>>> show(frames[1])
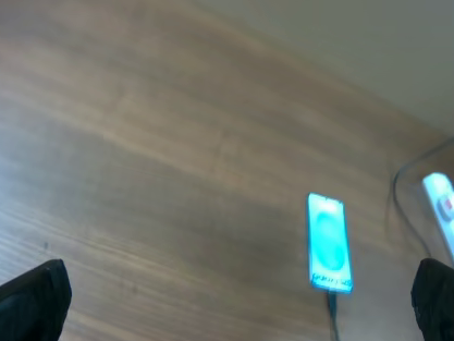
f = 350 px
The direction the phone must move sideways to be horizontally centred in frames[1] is left.
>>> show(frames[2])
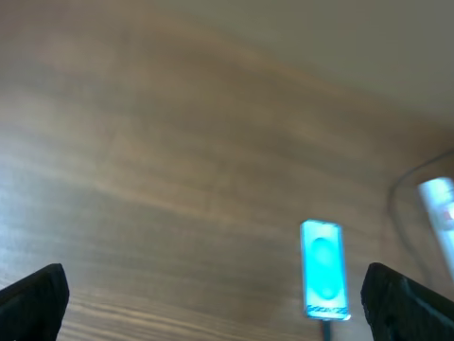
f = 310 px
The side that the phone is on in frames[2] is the right.
